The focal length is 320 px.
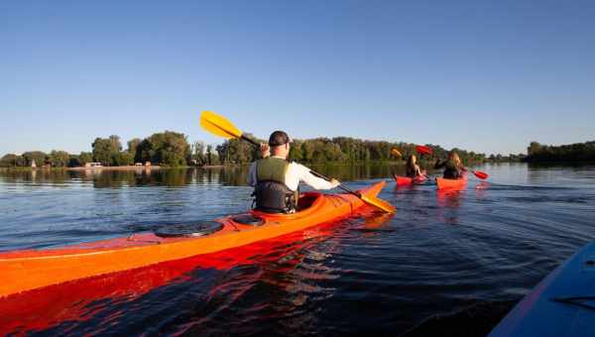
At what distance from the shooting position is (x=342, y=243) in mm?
5488

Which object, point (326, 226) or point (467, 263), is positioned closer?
point (467, 263)

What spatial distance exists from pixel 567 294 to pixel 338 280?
2.19 meters

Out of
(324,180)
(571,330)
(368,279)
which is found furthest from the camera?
(324,180)

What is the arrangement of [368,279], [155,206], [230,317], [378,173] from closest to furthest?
[230,317] < [368,279] < [155,206] < [378,173]

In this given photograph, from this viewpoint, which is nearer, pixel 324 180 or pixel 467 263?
pixel 467 263

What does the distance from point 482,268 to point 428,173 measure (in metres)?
30.4

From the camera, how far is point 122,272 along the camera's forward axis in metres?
3.76

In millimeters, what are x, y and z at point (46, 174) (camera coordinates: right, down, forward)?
(-30571, 784, 39219)

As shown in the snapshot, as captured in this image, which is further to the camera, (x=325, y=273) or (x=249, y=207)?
(x=249, y=207)

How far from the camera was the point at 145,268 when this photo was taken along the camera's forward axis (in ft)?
12.8

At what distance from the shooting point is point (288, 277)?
390 centimetres

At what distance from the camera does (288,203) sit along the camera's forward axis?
5801 mm

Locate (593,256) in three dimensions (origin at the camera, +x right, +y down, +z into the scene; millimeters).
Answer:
(2590, 768, 2822)

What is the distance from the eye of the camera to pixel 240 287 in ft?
11.7

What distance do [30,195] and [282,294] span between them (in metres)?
14.8

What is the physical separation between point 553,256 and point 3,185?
26.2 m

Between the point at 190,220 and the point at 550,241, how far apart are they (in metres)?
7.23

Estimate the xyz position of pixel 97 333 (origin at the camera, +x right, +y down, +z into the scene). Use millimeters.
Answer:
(-1657, 1369, 2674)

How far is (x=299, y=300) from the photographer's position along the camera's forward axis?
3.27m

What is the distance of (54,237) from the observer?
6.10m

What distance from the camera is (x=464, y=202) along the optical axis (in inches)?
405

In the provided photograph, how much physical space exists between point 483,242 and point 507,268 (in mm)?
1362
